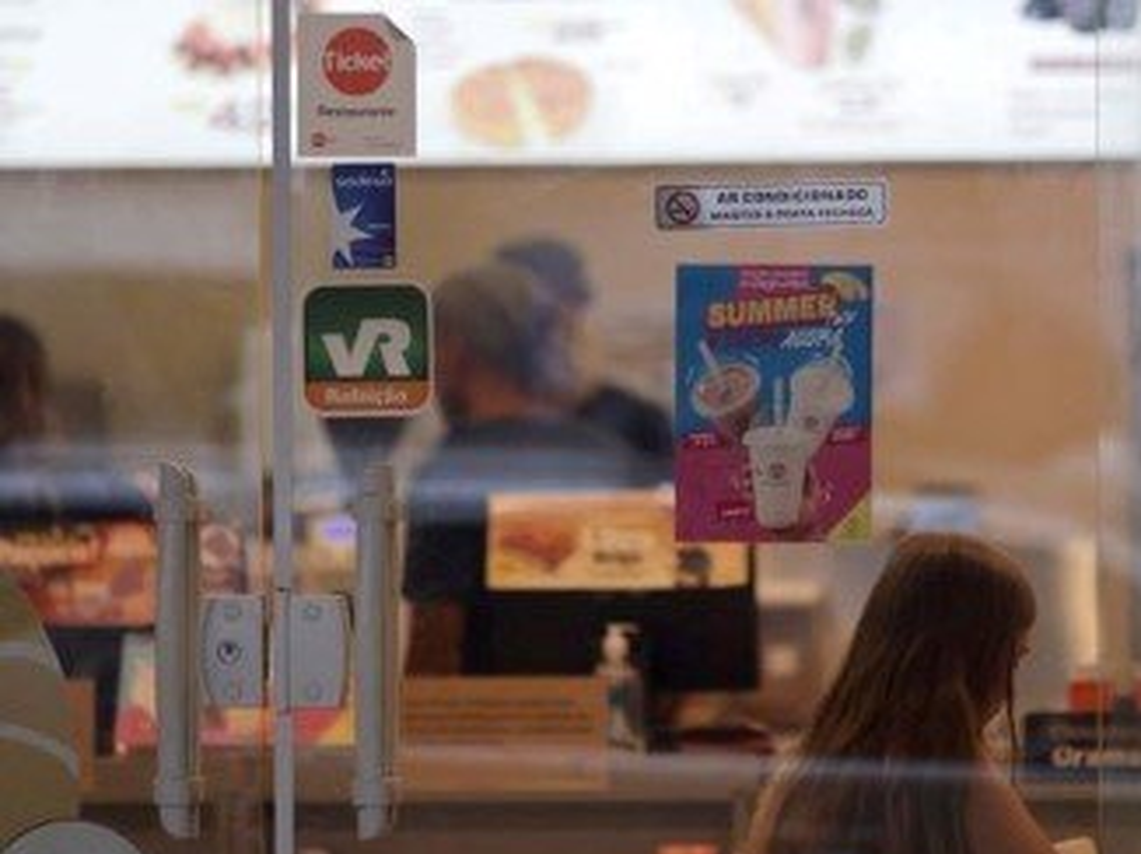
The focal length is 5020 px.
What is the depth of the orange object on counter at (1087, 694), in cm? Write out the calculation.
Edges: (1066, 694), (1114, 694)
Physical span ≈ 6.6 cm
Span in pixels = 1114 - 1066 = 48 px
Distance from the camera = focal length × physical span / span in pixels = 5020 × 6.6 / 48 = 690.2 cm
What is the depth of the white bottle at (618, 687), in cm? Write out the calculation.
Edges: (614, 622), (628, 750)
Physical span ≈ 23.7 cm
Span in pixels = √((628 - 614)² + (750 - 622)²) = 129 px
Distance from the camera = focal length × physical span / span in pixels = 5020 × 23.7 / 129 = 922.3 cm
